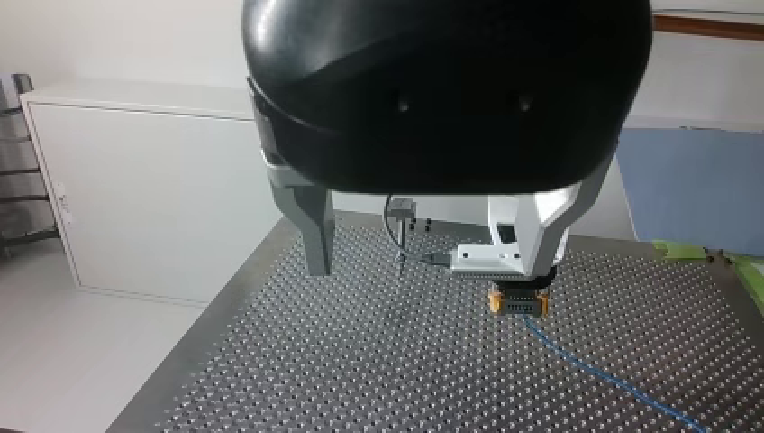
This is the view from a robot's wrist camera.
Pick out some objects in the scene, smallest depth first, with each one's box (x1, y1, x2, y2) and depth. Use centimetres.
green tape: [652, 240, 706, 260], 98.2 cm
blue panel: [616, 130, 764, 256], 118.6 cm
white cabinet: [25, 81, 281, 303], 173.6 cm
metal rack: [0, 74, 59, 256], 181.5 cm

